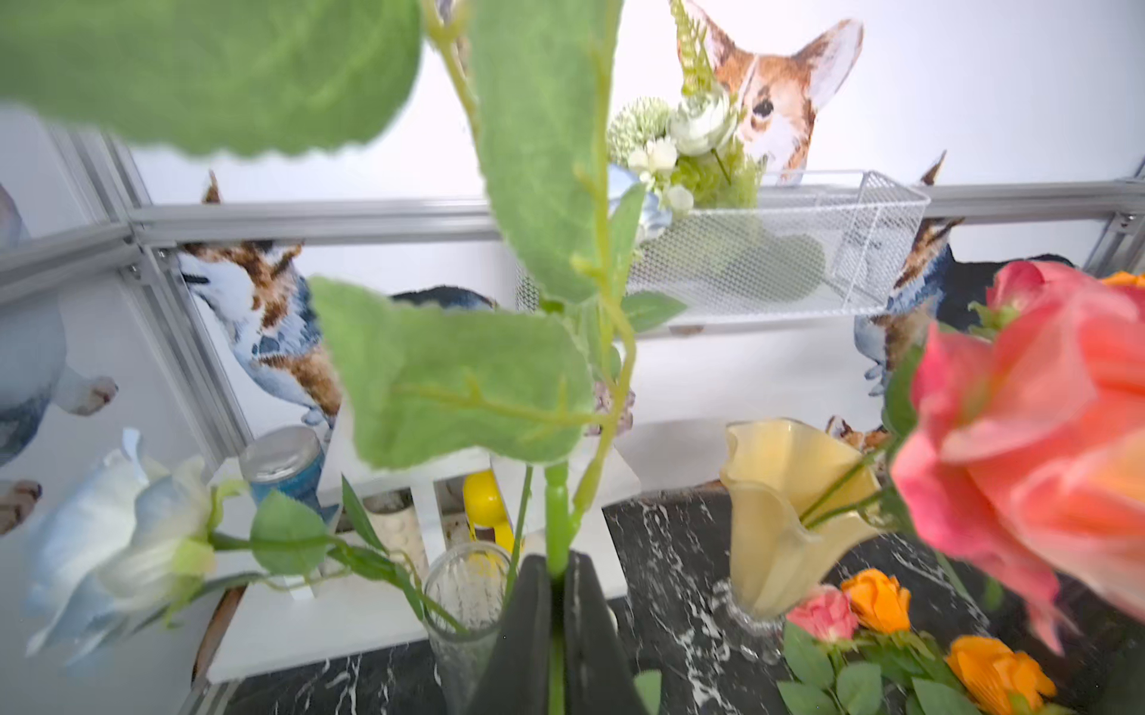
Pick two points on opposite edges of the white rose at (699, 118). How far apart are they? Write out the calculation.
Real size ≈ 4.1 cm
Edges: (690, 98), (714, 148)
Size in the image = sqrt((714 - 690)^2 + (148 - 98)^2) = 55 px
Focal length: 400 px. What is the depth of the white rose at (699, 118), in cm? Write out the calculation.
Depth = focal length * real size / size in the image = 400 * 4.1 / 55 = 29.8 cm
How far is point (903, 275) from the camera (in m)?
0.546
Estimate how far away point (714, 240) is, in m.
0.355
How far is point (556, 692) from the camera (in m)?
0.065
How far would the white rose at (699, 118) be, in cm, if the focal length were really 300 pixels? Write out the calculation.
Depth = focal length * real size / size in the image = 300 * 4.1 / 55 = 22.4 cm
